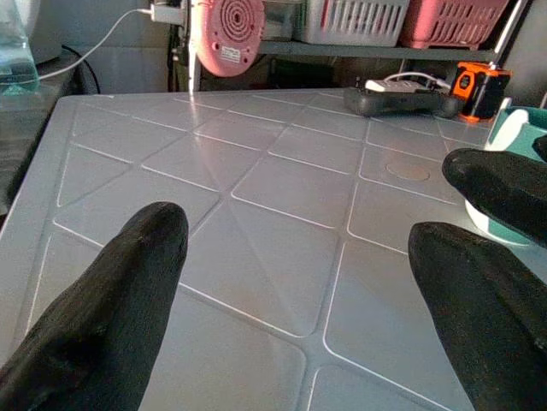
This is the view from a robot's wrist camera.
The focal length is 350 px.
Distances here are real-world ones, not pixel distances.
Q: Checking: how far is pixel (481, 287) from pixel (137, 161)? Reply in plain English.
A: The distance of pixel (481, 287) from pixel (137, 161) is about 34.3 cm.
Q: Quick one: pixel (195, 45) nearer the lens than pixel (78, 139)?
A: no
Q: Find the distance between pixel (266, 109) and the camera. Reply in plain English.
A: The distance from the camera to pixel (266, 109) is 54.7 cm.
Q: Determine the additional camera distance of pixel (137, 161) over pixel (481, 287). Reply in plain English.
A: How much farther pixel (137, 161) is than pixel (481, 287) from the camera: 28.3 cm.
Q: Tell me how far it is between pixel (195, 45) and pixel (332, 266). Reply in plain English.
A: The distance of pixel (195, 45) from pixel (332, 266) is about 43.2 cm.
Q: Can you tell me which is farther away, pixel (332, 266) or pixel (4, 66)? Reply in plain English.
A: Depth comparison of pixel (332, 266) and pixel (4, 66): the farther is pixel (4, 66).
